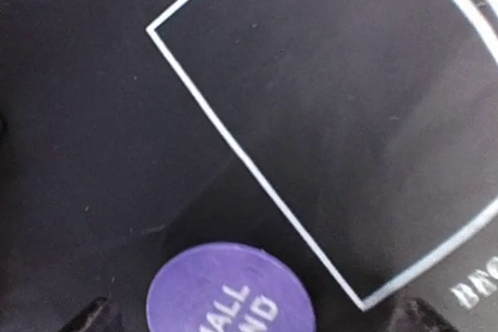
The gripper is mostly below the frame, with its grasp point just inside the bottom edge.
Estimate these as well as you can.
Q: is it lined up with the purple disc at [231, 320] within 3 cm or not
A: yes
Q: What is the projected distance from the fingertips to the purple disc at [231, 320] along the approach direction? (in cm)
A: About 0.6 cm, forward only.
